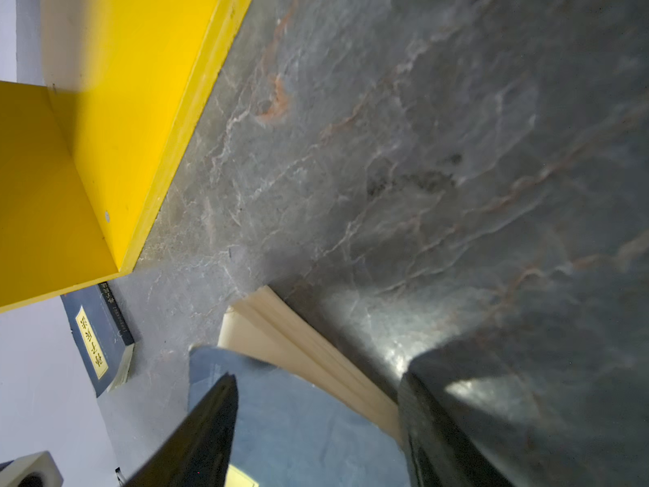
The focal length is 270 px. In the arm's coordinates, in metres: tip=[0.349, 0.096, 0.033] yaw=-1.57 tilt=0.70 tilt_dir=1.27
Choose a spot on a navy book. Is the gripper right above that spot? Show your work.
Navy book: pixel (103, 339)
Spot straight below the gripper: (326, 378)
Error right in the image ≈ -0.347 m
Error up in the image ≈ -0.137 m, ignoring height (the point only appears above the landing spot because of the viewpoint)
Image right, in the arm's axes = (cos(yaw), sin(yaw)) = (cos(-1.57), sin(-1.57)) = (0.001, -1.000)
Image up, in the arm's axes = (-sin(yaw), cos(yaw)) = (1.000, 0.001)
Move = error right × image right + error up × image up = -0.347 × (0.001, -1.000) + (-0.137) × (1.000, 0.001) = (-0.137, 0.347) m
New position = tip + move = (0.349, 0.096) + (-0.137, 0.347) = (0.212, 0.443) m
Distance to move = √((-0.137)² + 0.347²) = 0.373 m
Lined up (within 0.02 m)? 0.373 ≥ 0.02, so no
